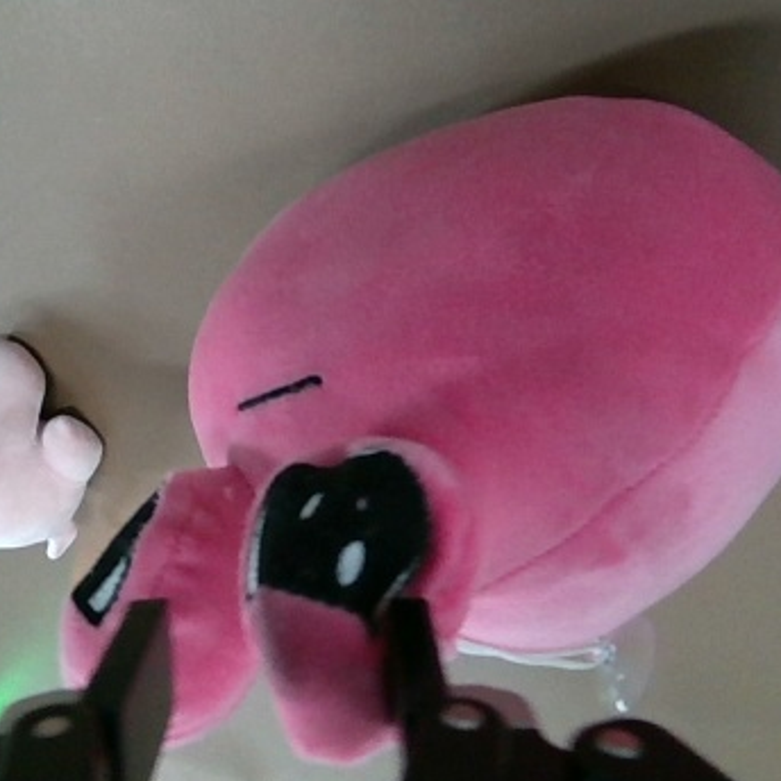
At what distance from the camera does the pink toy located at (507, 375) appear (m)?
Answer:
0.173
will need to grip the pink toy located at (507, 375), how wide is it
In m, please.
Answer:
0.124
